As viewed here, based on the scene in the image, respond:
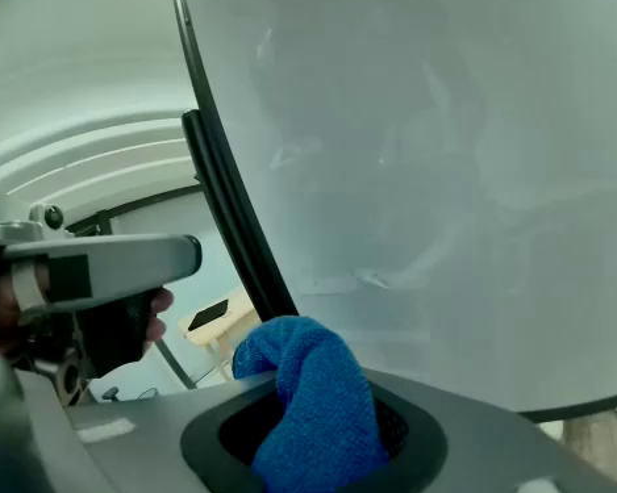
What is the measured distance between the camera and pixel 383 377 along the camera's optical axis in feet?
0.246

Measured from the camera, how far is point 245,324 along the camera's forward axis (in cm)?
91.8

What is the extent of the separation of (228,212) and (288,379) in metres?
0.136

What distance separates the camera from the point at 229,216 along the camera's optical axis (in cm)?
16.2

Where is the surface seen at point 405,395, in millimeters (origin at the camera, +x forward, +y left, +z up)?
(60, -38, -59)

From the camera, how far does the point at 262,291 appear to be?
0.168 metres

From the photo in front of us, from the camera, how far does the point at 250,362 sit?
9.2 centimetres

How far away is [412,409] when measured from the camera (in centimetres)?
5.1

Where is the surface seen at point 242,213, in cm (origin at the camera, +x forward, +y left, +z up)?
(16.2, 5.4, 2.8)

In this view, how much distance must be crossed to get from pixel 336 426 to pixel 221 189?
17.4 cm

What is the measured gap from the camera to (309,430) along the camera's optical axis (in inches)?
1.97

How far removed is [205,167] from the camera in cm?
15.9

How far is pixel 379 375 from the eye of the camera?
7.7 centimetres

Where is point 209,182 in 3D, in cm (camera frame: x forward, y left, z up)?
(16.1, 8.4, 5.6)

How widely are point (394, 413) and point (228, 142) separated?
20.4cm
